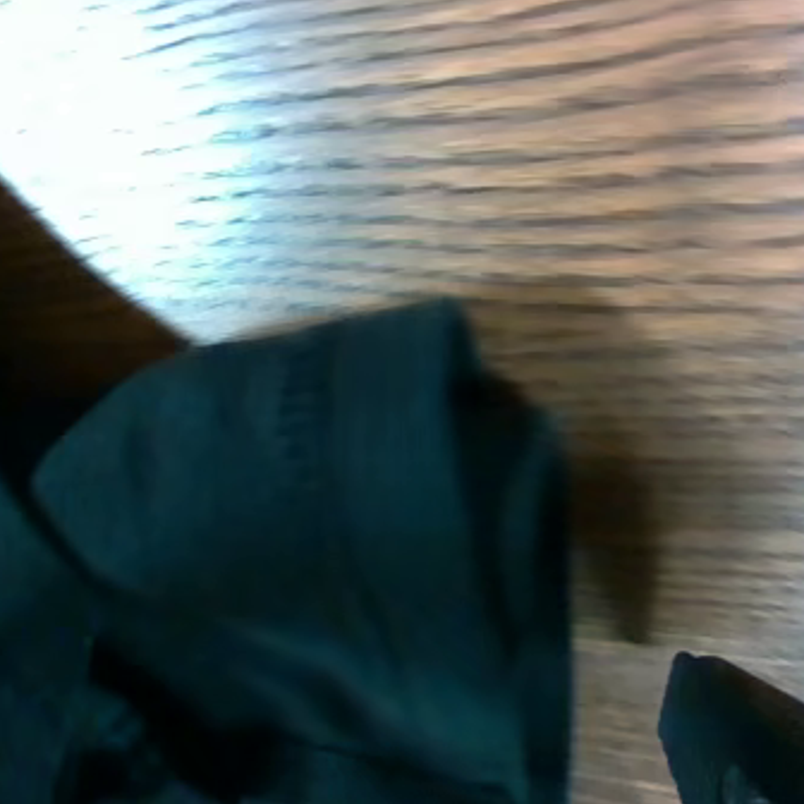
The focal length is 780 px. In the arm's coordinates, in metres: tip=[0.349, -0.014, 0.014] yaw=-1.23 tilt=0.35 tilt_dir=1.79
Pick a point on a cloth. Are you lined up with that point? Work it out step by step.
Cloth: pixel (228, 618)
Where the gripper would land: (343, 641)
Offset right in the image ≈ -0.016 m
Offset up in the image ≈ -0.001 m
Image right, in the arm's axes = (cos(yaw), sin(yaw)) = (cos(-1.23), sin(-1.23)) = (0.334, -0.942)
Image up, in the arm's axes = (-sin(yaw), cos(yaw)) = (0.942, 0.334)
Move = offset right × image right + offset up × image up = -0.016 × (0.334, -0.942) + (-0.001) × (0.942, 0.334) = (-0.006, 0.015) m
New position = tip + move = (0.349, -0.014) + (-0.006, 0.015) = (0.343, 0.001) m
Length of the move = √((-0.006)² + 0.015²) = 0.016 m
Lined up (within 0.02 m)? 0.016 < 0.02, so yes
